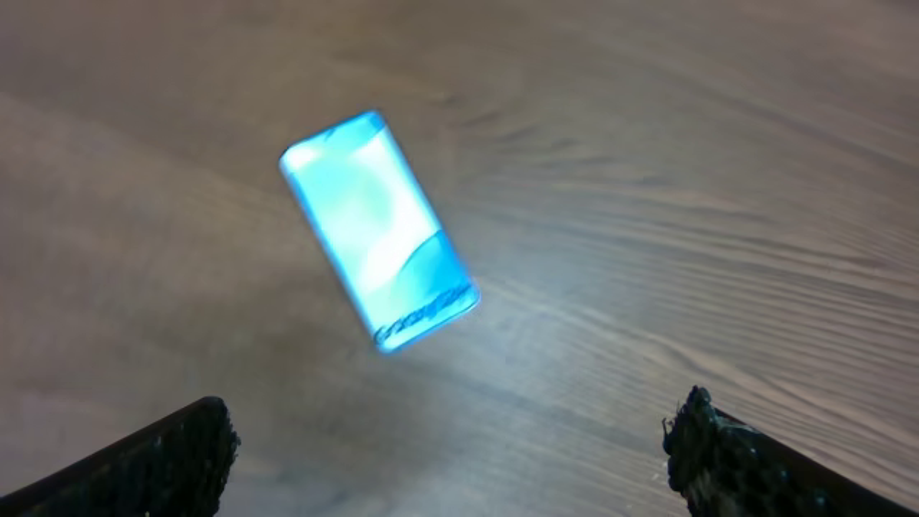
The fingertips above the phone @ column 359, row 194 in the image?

No

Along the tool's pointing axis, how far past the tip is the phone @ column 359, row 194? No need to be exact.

~9 inches

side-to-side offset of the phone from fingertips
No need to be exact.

Left 3 inches

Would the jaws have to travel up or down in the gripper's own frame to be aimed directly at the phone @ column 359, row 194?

Down

